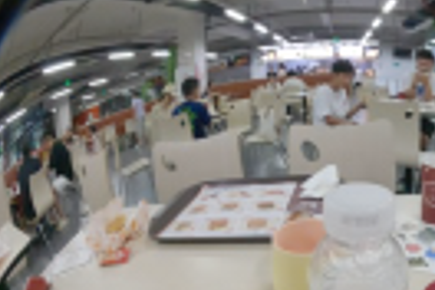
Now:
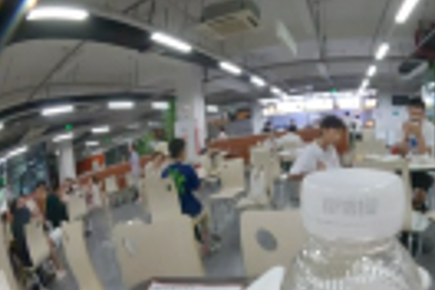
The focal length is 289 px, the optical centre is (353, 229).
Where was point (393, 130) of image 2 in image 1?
[394, 80]
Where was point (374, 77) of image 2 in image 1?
[377, 29]
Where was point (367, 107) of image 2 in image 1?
[368, 57]
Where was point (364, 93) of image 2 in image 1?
[366, 44]
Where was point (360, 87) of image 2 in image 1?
[363, 37]
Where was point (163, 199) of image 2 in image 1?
[176, 135]
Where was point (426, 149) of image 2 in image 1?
[433, 98]
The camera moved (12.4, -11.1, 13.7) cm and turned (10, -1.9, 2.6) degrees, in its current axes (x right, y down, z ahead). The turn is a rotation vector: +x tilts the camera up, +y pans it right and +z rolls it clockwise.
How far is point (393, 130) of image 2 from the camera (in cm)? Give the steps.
In image 1: (394, 80)
Lens distortion: too large to triangulate
Depth ≈ 743.8 cm
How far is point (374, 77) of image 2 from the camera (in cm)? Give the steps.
In image 1: (377, 29)
Lens distortion: too large to triangulate
Depth ≈ 725.1 cm
